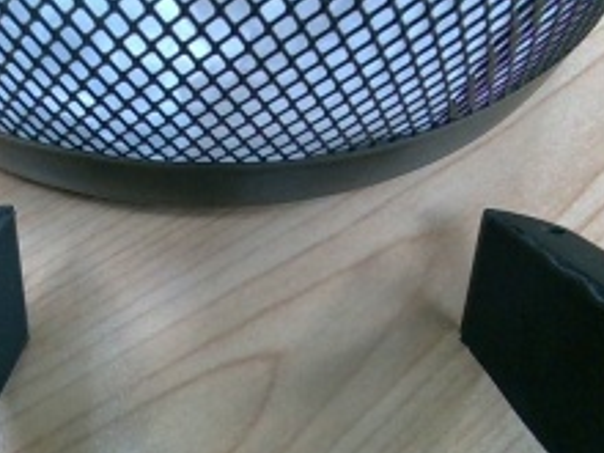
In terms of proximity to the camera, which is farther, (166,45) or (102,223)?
(102,223)

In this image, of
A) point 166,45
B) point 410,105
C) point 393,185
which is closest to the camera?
point 166,45

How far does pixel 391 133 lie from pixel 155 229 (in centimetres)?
5.9

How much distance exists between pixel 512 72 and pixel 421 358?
0.064m

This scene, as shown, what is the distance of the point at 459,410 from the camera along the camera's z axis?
0.138m

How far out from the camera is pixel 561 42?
12.8 cm

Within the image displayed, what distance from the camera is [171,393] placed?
127 millimetres

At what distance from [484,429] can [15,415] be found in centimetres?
10.3

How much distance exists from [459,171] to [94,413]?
0.111 m

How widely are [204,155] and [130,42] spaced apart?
0.030 metres

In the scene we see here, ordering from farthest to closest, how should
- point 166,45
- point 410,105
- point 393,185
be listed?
point 393,185 → point 410,105 → point 166,45

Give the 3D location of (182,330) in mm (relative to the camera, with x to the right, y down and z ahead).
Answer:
(-28, 24, 134)

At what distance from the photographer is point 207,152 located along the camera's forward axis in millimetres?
118

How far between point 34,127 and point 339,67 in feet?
0.195

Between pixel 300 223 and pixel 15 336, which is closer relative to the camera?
pixel 15 336

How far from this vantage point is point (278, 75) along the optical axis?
0.335ft

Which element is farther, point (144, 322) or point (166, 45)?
point (144, 322)

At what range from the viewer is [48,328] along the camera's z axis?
5.02 inches

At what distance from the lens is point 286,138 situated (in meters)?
0.118

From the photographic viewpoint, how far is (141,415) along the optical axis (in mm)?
124

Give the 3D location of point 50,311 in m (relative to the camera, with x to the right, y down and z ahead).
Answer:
(-0.058, 0.019, 0.129)

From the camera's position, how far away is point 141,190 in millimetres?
128

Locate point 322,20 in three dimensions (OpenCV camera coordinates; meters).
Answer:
(0.003, -0.031, 0.094)
